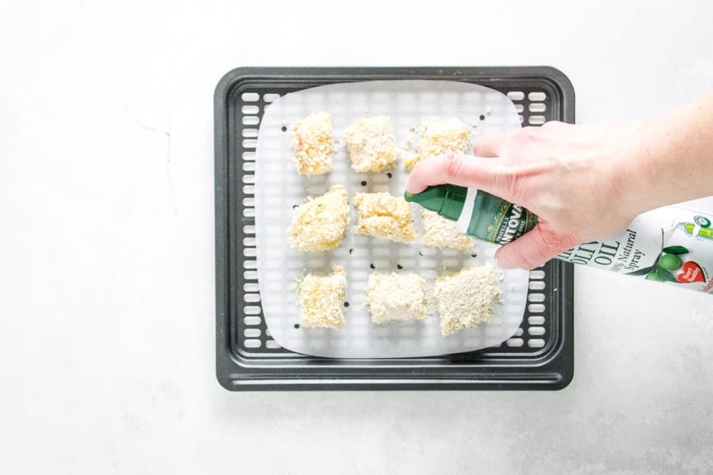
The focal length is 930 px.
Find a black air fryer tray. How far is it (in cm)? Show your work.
Position in the image: (240, 264)
Endpoints: (218, 184), (570, 336)
Span in the image = sqrt((570 - 218)^2 + (336 - 184)^2) = 383 px
Real span ≈ 32.0 cm
Depth = focal length * real span / span in the image = 930 * 32.0 / 383 = 77.7 cm
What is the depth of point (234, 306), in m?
0.780
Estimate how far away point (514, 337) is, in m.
0.780
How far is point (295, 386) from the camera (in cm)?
77.2
